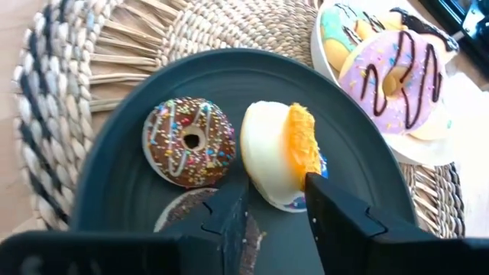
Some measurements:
**Question:** From the jaws, how far left or right is the mini purple donut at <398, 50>?
**Answer:** 104 millimeters right

**Question:** Does the extended centerline of the gripper come within 24 millimeters of the black plate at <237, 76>? (yes/no)
**Answer:** no

**Question:** In order to align with the brown sprinkled mini at <189, 141>, should the arm translate left or right?
**Answer:** left

**Question:** camera view, up or down, to get the fingers pointed at the brown sprinkled mini at <189, 141>
**Answer:** up

